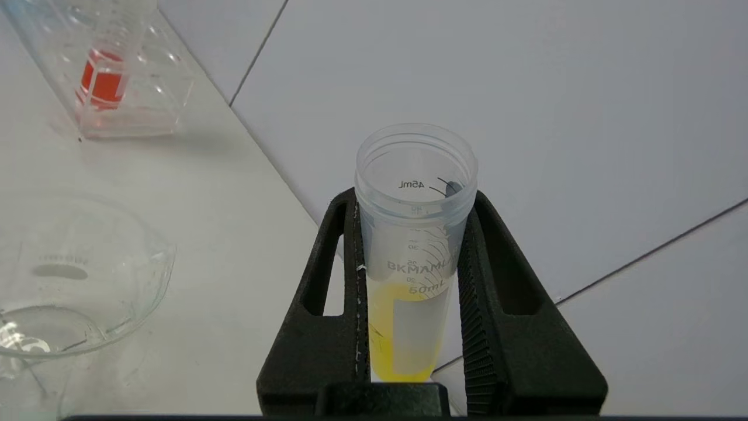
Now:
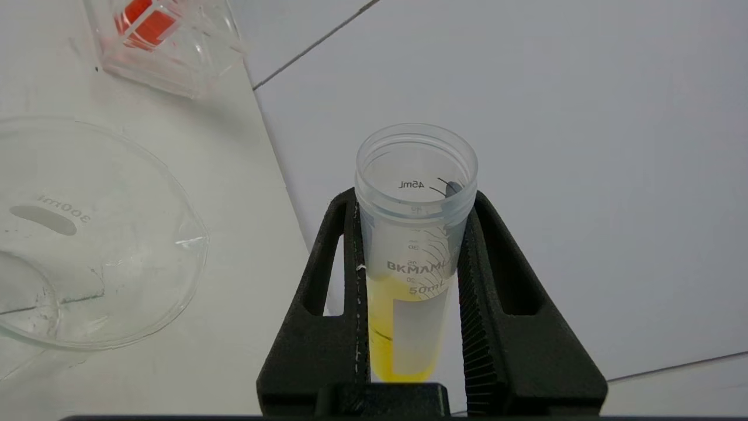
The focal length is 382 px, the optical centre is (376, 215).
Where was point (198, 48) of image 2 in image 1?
[159, 89]
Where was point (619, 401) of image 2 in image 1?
[643, 284]
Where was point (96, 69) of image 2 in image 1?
[79, 140]
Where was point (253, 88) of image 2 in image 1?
[229, 103]
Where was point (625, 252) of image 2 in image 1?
[604, 136]
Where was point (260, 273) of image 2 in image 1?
[276, 265]
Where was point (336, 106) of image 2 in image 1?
[301, 93]
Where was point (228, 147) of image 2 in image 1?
[218, 165]
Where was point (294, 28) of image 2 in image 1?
[242, 36]
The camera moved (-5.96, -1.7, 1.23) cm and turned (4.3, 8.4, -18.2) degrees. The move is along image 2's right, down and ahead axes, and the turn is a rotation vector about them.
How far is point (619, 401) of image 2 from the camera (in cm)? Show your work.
Same point in image 1: (643, 284)
Lens distortion: small
With the camera's turn undone = (643, 284) rotated by (-4.3, -8.4, 18.2) degrees = (537, 374)
Disparity in x = 537 − 619 = -82 px
Pixels from centre = 537 − 376 = 161 px
Depth = (focal length × move right − pixels from centre × move ahead) / disparity = (382 × (-5.96) − 161 × 1.23) / (-82) = (-2276.72 − 198.03) / (-82) = -2474.75 / (-82) = 30.2 cm
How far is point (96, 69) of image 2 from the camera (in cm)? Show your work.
Same point in image 1: (79, 140)
Lens distortion: small
With the camera's turn undone = (79, 140) rotated by (-4.3, -8.4, 18.2) degrees = (27, 54)
Disparity in x = 27 − 96 = -69 px
Pixels from centre = 27 − 376 = -349 px
Depth = (focal length × move right − pixels from centre × move ahead) / disparity = (382 × (-5.96) − (-349) × 1.23) / (-69) = (-2276.72 − (-429.27)) / (-69) = -1847.45 / (-69) = 26.8 cm
